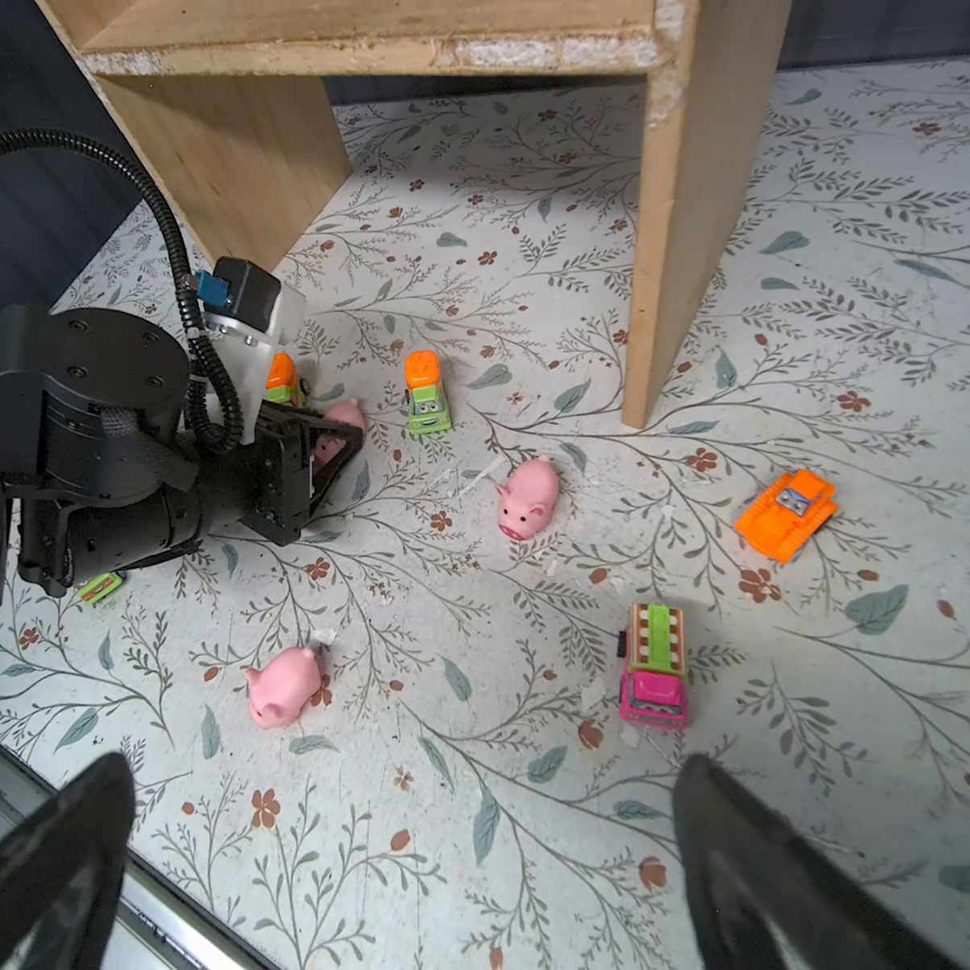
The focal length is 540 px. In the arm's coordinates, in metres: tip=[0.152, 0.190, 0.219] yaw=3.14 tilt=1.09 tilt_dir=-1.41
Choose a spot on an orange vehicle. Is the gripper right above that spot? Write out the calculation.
Orange vehicle: pixel (796, 507)
Going straight down, the gripper lands at: (526, 833)
Gap right in the image ≈ 0.156 m
Gap up in the image ≈ 0.127 m
Image right, in the arm's axes = (cos(yaw), sin(yaw)) = (cos(3.14), sin(3.14)) = (-1.000, 0.002)
Image up, in the arm's axes = (-sin(yaw), cos(yaw)) = (-0.002, -1.000)
Move = gap right × image right + gap up × image up = 0.156 × (-1.000, 0.002) + 0.127 × (-0.002, -1.000) = (-0.156, -0.127) m
Goal = tip + move = (0.152, 0.190) + (-0.156, -0.127) = (-0.004, 0.063) m
Distance to move = √((-0.156)² + (-0.127)²) = 0.201 m
Lined up (within 0.02 m)? 0.201 ≥ 0.02, so no
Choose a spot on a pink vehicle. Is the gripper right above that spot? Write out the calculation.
Pink vehicle: pixel (655, 702)
Going straight down, the gripper lands at: (526, 833)
Gap right in the image ≈ 0.069 m
Gap up in the image ≈ 0.046 m
Image right, in the arm's axes = (cos(yaw), sin(yaw)) = (cos(3.14), sin(3.14)) = (-1.000, 0.002)
Image up, in the arm's axes = (-sin(yaw), cos(yaw)) = (-0.002, -1.000)
Move = gap right × image right + gap up × image up = 0.069 × (-1.000, 0.002) + 0.046 × (-0.002, -1.000) = (-0.069, -0.046) m
Goal = tip + move = (0.152, 0.190) + (-0.069, -0.046) = (0.083, 0.144) m
Distance to move = √((-0.069)² + (-0.046)²) = 0.083 m
Lined up (within 0.02 m)? 0.083 ≥ 0.02, so no
